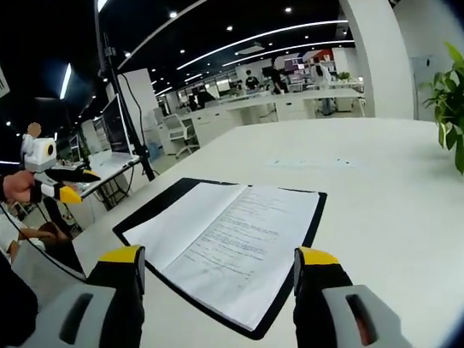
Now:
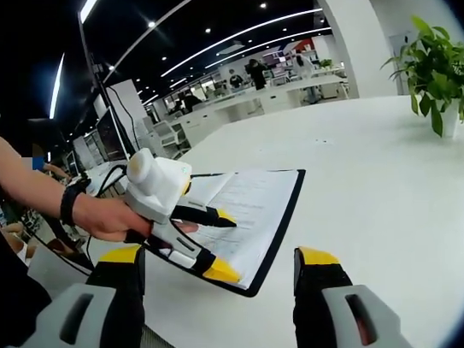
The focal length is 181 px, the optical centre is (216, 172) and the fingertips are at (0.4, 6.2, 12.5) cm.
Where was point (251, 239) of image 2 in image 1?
[262, 273]
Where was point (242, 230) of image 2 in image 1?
[253, 260]
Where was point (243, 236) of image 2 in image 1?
[254, 268]
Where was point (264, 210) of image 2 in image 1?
[279, 238]
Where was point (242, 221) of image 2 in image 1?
[253, 248]
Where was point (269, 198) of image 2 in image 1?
[286, 224]
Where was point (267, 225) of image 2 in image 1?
[281, 257]
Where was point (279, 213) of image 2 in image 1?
[297, 244]
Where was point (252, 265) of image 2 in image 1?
[261, 306]
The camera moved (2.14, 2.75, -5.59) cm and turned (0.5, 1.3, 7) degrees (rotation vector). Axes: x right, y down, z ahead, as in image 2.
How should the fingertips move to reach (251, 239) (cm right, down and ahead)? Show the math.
Match in image 1: (262, 273)
Lens distortion: too large to triangulate
Depth ≈ 28.0 cm
Right of the camera ≈ 5.7 cm
Down from the camera ≈ 11.0 cm
Offset = (right, down, depth) - fingertips = (5.7, 11.0, 28.0) - (0.4, 6.2, 12.5) = (5.3, 4.8, 15.5) cm
Between the fingers? no
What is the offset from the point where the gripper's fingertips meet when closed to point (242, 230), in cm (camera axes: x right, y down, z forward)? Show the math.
Match in image 1: (253, 260)
Lens distortion: too large to triangulate
Depth ≈ 30.9 cm
Right of the camera ≈ 4.6 cm
Down from the camera ≈ 10.3 cm
Offset = (right, down, depth) - fingertips = (4.6, 10.3, 30.9) - (0.4, 6.2, 12.5) = (4.2, 4.1, 18.4) cm
Between the fingers? no
